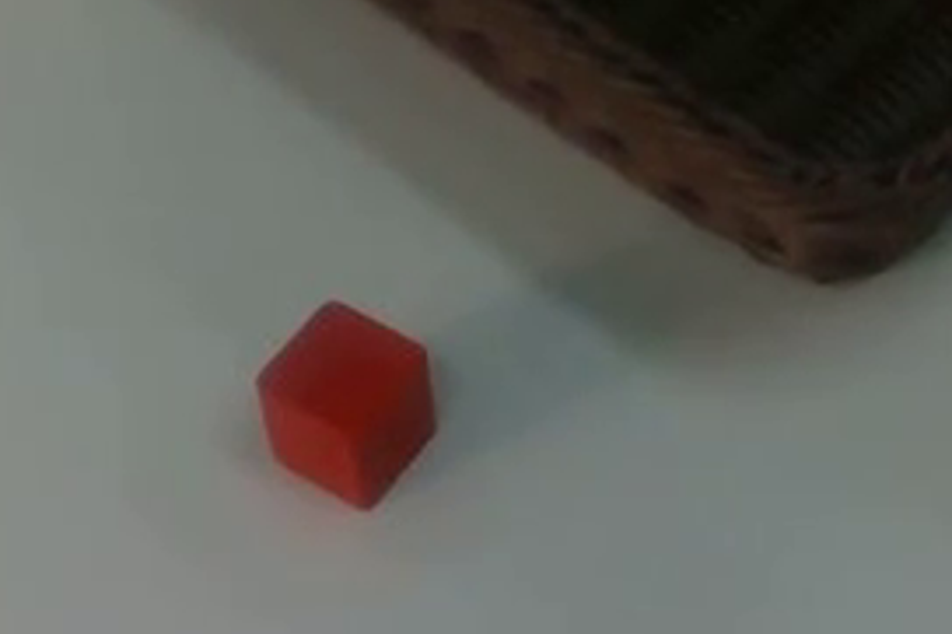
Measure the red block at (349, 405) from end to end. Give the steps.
Actual size ≈ 4.1 cm
Edge pixels: (266, 361), (424, 445)
Apparent size = √((424 − 266)² + (445 − 361)²) = 179 px
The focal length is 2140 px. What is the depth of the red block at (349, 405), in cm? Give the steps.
Distance from the camera = focal length × actual size / apparent size = 2140 × 4.1 / 179 = 49.0 cm
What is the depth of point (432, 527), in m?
0.477
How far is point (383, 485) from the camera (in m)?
0.480
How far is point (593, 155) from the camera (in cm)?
53.3
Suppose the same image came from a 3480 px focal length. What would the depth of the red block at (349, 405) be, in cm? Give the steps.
Distance from the camera = focal length × actual size / apparent size = 3480 × 4.1 / 179 = 79.7 cm
